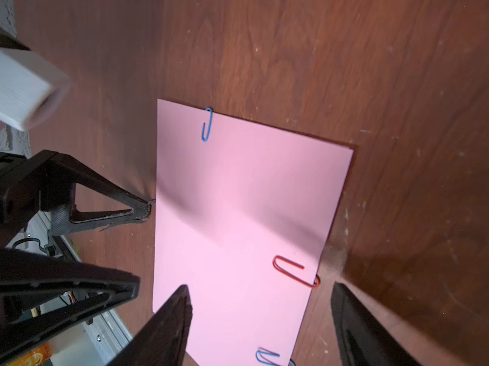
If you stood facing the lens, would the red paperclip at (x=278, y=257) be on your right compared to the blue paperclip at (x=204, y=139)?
No.
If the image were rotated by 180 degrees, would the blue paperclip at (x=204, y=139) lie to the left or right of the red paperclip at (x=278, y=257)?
Right.
